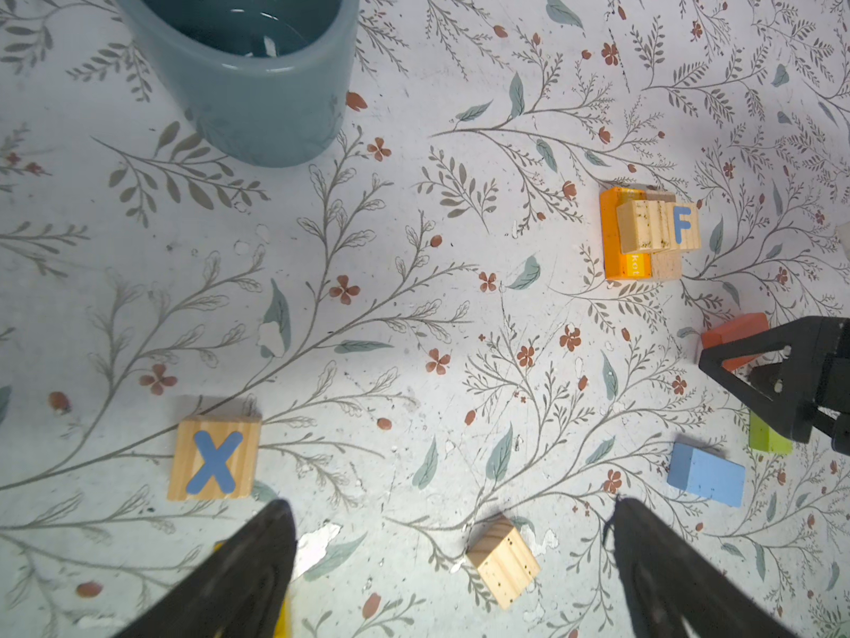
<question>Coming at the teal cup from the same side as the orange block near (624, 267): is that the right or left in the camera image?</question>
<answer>right</answer>
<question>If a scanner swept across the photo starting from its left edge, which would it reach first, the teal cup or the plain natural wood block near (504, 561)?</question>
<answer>the teal cup</answer>
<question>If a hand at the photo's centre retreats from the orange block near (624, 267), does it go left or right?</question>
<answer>left</answer>
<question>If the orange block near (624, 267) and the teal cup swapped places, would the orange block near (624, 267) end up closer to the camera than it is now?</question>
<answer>yes</answer>
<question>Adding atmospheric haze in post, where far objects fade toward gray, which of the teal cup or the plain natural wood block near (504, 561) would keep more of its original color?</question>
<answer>the teal cup</answer>
